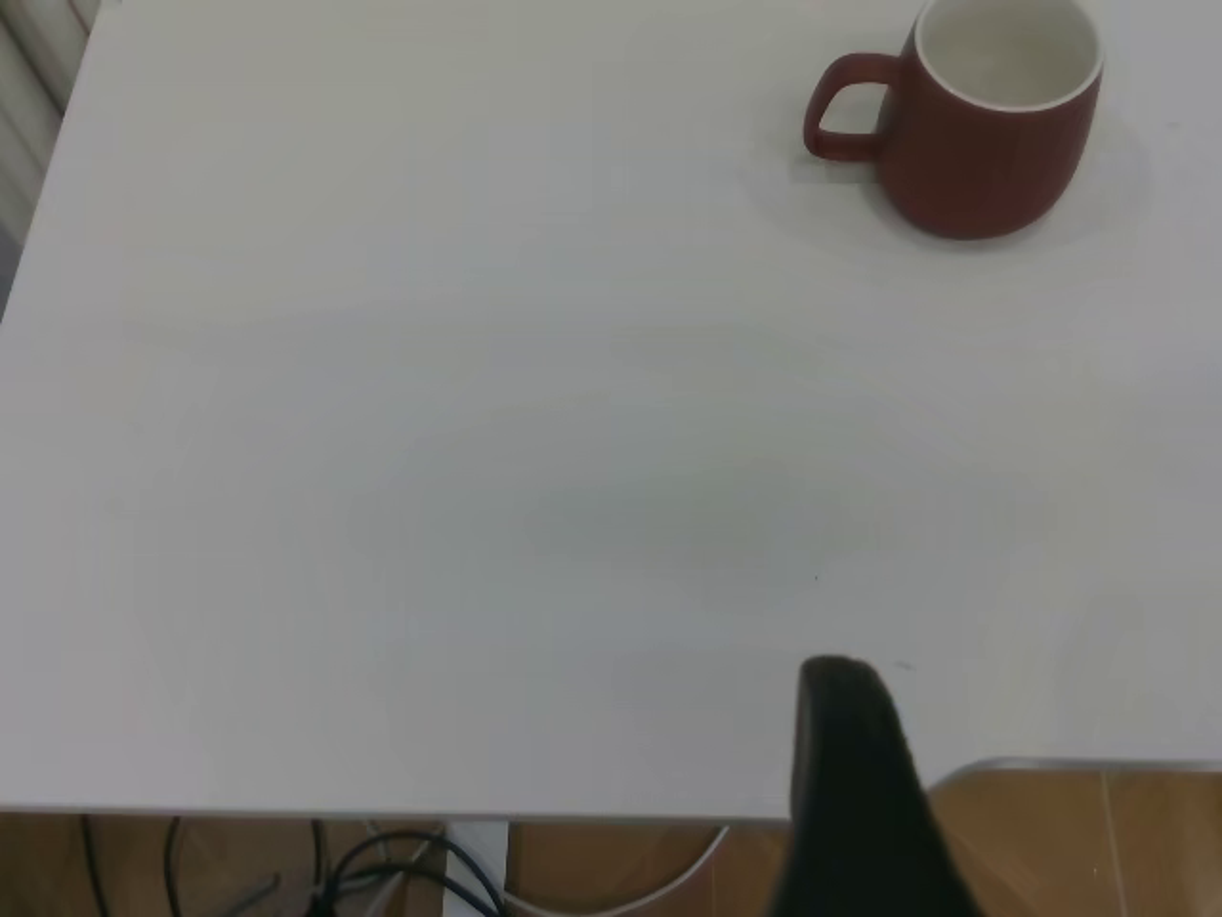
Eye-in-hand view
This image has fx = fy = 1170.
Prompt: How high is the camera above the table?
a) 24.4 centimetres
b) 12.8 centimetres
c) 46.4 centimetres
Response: c

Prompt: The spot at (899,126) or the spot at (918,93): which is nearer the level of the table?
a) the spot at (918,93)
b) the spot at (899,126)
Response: b

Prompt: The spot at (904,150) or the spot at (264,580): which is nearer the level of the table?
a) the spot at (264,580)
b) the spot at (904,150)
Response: a

